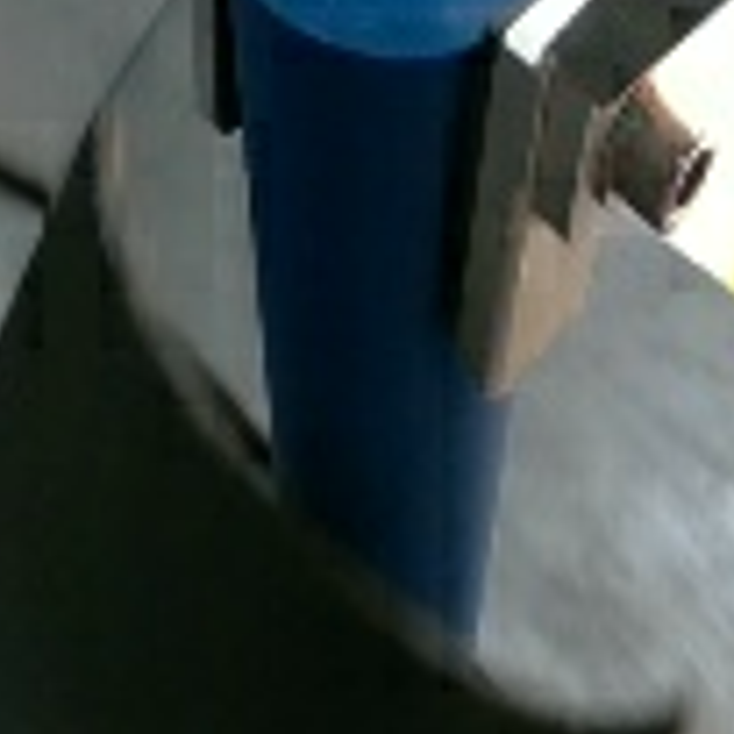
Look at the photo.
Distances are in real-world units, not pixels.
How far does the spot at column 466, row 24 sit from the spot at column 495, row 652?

Around 11.3 inches, point to point.

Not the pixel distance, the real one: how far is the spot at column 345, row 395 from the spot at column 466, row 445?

The distance is about 0.8 inches.

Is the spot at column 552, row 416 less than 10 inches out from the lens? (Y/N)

N.

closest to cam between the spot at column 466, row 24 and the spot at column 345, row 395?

The spot at column 466, row 24 is closer to the camera.

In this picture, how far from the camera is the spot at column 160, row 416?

That's 6.7 inches.

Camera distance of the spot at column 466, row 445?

I'd say 6.0 inches.

